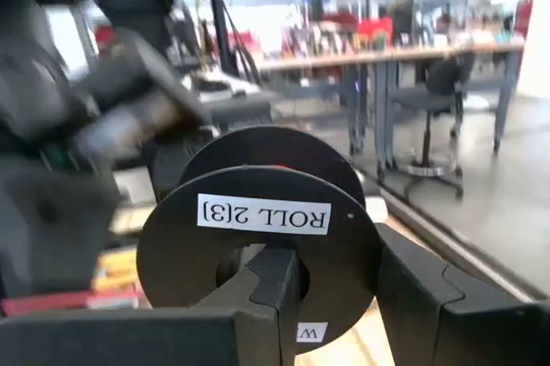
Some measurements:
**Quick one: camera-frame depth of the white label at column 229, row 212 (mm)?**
86

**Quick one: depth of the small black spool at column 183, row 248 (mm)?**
90

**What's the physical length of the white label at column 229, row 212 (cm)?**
3.4

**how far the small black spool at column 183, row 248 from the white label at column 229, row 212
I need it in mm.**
17

